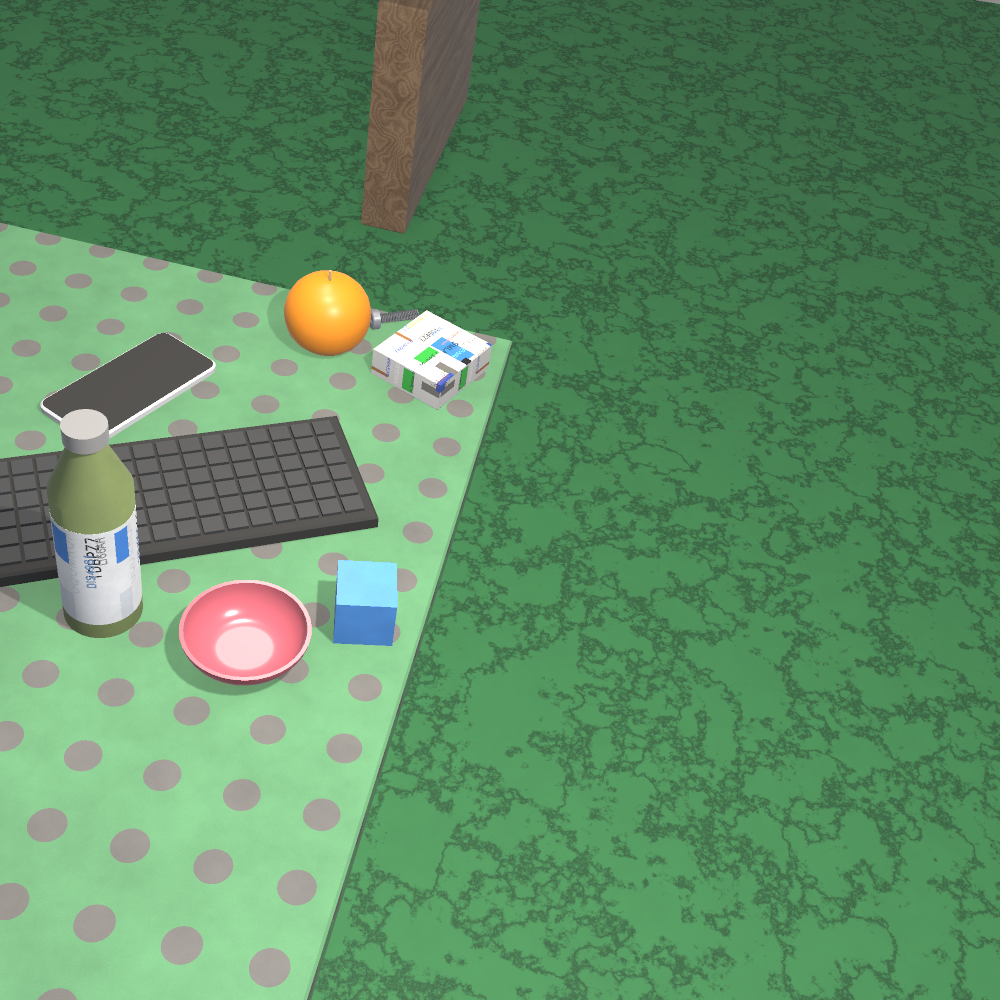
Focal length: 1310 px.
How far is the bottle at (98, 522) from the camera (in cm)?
85.8
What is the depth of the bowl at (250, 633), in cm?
94.0
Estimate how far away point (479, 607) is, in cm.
205.6
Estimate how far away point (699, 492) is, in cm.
232.3
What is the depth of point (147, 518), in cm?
103.0
